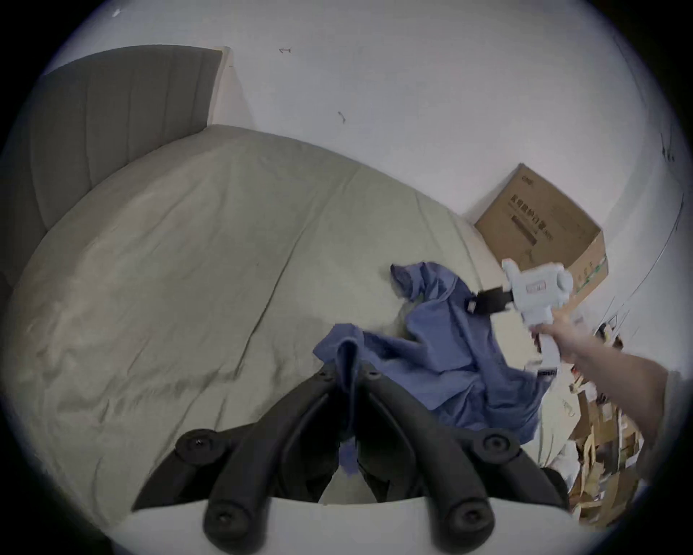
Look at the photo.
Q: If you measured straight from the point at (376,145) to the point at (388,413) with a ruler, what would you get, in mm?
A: ~963 mm
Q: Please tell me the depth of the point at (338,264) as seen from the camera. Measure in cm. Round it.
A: ~33 cm
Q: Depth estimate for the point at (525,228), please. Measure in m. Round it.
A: ~0.71 m
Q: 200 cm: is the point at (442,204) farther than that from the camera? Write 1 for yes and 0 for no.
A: 0
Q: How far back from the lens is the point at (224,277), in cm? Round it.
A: ~23 cm
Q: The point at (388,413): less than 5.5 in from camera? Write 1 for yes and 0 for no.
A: 1
